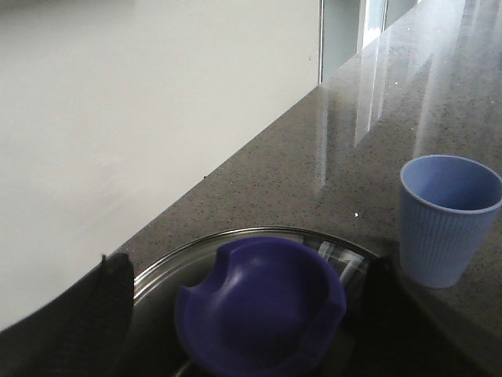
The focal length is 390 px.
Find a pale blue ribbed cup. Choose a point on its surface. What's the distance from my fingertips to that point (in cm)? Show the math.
Where the fingertips would meet: at (250, 282), depth: about 11.6 cm
Pale blue ribbed cup: at (450, 192), depth: about 36.6 cm
Ahead = object depth - fingertip depth = 36.6 - 11.6 = 25.0 cm
Right of the fingertips: about 18.7 cm
Down from the fingertips: about -1.4 cm
Distance = sqrt(ahead^2 + right^2 + down^2) = sqrt(25.0^2 + 18.7^2 + (-1.4)^2) = 31.3 cm
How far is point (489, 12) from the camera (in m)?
1.08
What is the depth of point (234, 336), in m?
0.13
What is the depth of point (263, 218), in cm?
47.3
